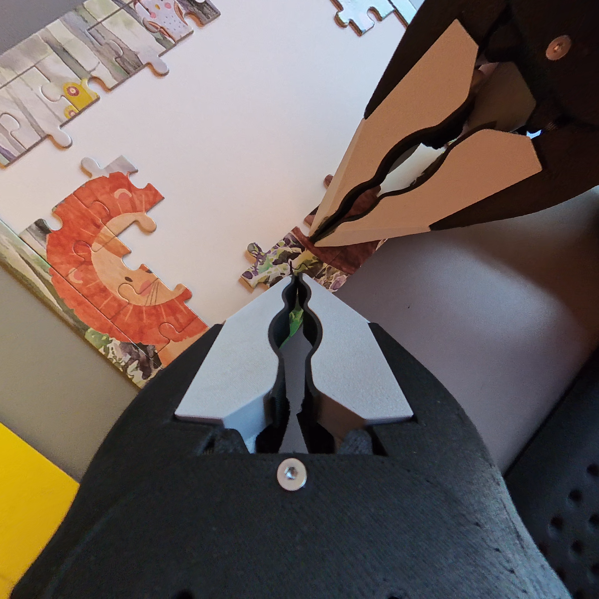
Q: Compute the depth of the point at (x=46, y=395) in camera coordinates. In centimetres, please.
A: 13.2 centimetres
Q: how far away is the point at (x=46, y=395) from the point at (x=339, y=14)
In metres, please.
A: 0.289 metres
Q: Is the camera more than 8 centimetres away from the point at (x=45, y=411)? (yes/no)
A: Yes
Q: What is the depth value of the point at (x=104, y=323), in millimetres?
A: 138 millimetres
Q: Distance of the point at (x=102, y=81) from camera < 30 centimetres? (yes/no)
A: Yes
